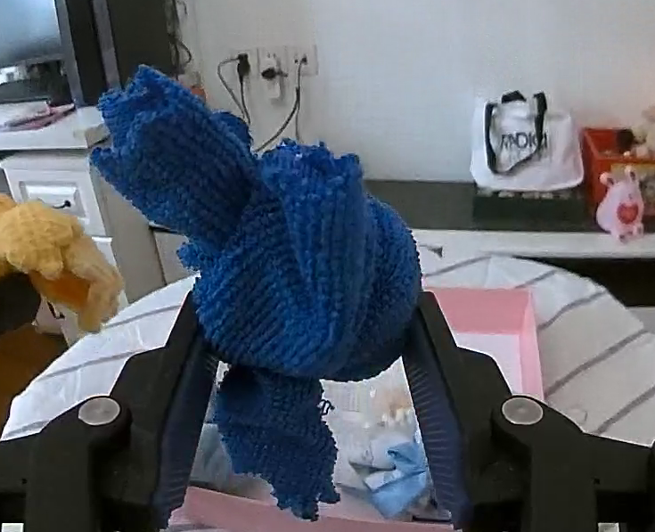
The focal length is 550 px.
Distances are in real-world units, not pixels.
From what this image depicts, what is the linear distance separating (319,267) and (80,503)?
0.052 m

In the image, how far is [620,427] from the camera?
388 mm

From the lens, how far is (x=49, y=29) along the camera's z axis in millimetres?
1512

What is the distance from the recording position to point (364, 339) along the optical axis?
10.1 centimetres

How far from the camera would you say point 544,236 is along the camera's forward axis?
130.7cm

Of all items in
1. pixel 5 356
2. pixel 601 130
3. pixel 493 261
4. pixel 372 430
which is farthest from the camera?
pixel 5 356

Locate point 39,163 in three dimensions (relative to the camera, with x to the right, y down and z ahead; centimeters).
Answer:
(-73.5, -23.9, 125.0)

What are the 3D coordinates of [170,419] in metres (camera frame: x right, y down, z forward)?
(-0.024, 0.024, 0.080)

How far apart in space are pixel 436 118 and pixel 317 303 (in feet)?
5.069

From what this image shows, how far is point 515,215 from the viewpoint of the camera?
1398 mm

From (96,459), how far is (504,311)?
18.72 inches

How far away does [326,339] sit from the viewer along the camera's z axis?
0.093 meters

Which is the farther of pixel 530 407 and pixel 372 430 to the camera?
pixel 372 430

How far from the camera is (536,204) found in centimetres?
141.7

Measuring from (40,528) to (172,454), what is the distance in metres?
0.025

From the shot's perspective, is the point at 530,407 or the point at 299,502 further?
the point at 299,502

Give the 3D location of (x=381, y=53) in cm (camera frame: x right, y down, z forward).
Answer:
(15.9, -60.1, 147.6)

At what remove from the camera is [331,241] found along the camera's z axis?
89 mm

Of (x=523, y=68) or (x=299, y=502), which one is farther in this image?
(x=523, y=68)

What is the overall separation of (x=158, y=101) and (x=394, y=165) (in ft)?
5.279

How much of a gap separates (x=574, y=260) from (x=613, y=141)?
1.352ft

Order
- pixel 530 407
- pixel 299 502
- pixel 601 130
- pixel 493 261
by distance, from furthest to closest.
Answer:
pixel 601 130, pixel 493 261, pixel 299 502, pixel 530 407

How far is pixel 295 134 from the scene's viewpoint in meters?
1.666
